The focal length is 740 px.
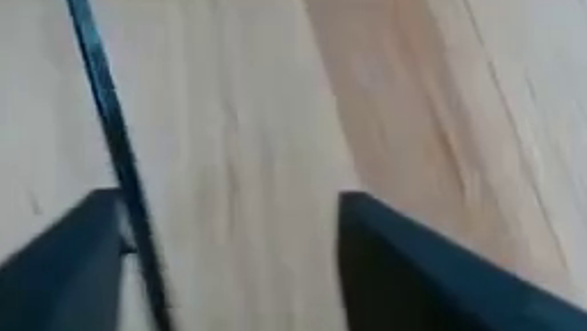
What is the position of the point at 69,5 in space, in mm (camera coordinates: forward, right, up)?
(150, -48, 34)

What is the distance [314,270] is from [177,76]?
48mm

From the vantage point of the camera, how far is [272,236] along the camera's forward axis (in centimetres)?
15.2

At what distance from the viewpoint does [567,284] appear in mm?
169

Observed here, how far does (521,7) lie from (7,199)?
0.125m

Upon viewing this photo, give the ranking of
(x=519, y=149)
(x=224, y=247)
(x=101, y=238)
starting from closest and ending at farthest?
1. (x=101, y=238)
2. (x=224, y=247)
3. (x=519, y=149)

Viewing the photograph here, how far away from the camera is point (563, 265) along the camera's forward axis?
17.0cm

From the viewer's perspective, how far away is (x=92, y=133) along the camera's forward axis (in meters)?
0.146

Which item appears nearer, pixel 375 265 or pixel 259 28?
pixel 375 265

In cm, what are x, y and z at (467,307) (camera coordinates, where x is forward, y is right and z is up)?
(7.5, 1.6, -1.3)

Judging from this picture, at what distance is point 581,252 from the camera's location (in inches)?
6.75

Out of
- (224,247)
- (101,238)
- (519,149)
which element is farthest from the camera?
(519,149)

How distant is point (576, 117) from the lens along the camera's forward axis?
180 mm

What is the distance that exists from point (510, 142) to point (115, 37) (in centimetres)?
9.0

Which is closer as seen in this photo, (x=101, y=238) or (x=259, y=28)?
(x=101, y=238)

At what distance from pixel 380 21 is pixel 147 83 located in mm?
56

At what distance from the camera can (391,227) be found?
9.6cm

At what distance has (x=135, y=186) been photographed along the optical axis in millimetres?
146

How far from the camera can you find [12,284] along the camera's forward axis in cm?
7.2

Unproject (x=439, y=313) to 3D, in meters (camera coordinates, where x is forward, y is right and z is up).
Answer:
(0.078, 0.014, -0.014)

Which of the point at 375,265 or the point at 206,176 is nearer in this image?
the point at 375,265

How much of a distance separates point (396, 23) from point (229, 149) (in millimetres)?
50
